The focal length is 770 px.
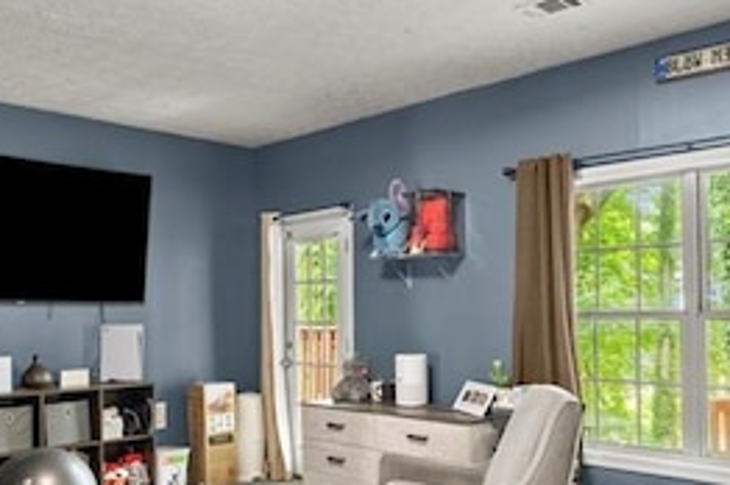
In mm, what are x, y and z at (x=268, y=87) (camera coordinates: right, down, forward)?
(-529, -886, 4638)

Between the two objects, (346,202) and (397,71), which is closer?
(397,71)

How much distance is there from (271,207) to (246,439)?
1.77m

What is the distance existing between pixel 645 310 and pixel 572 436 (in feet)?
4.04

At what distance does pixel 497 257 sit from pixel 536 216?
431 mm

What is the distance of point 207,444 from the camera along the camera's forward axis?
546 centimetres

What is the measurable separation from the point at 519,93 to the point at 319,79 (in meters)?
1.14

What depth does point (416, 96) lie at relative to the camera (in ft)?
15.8

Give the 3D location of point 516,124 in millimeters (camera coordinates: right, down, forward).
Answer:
(888, -665, 4353)

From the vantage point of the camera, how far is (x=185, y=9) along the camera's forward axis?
350 centimetres

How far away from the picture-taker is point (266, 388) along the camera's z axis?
18.8 ft

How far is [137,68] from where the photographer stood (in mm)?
4323

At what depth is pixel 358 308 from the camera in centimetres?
533

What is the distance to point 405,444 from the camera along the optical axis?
165 inches

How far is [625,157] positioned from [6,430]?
386cm

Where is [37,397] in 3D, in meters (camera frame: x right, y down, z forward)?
(-1.92, 0.94, 4.77)

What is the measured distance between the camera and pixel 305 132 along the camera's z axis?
5.79 metres

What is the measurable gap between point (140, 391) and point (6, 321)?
0.92m

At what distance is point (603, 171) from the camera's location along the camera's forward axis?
3923 millimetres
